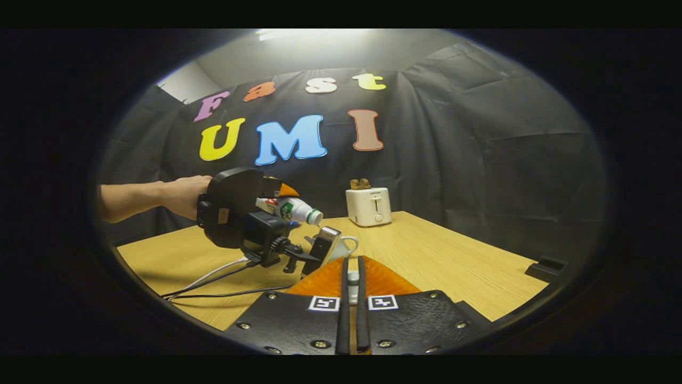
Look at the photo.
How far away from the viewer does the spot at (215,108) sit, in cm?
77.7 cm
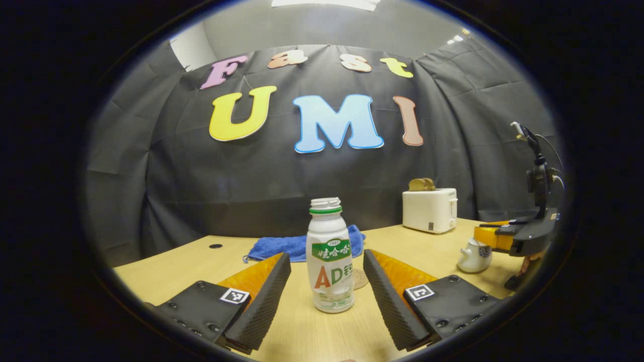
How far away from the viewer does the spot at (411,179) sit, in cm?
64.7 cm
